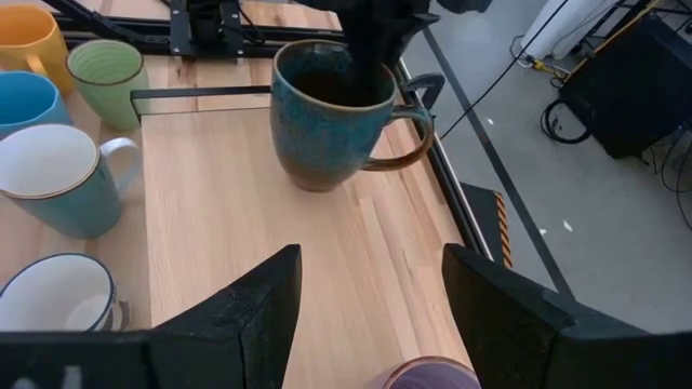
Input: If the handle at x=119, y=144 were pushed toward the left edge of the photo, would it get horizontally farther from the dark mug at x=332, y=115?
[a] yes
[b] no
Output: a
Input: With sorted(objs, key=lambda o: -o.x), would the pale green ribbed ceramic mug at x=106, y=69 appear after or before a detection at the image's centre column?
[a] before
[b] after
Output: b
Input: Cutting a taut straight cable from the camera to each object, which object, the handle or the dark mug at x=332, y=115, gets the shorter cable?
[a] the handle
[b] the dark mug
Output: b
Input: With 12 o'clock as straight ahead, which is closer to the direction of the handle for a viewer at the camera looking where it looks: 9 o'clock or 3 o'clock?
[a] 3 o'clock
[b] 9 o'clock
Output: b
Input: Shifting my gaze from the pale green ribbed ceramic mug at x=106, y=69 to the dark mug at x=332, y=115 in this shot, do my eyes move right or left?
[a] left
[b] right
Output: b
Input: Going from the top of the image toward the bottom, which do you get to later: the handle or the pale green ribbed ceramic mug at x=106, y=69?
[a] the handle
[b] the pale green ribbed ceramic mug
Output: a
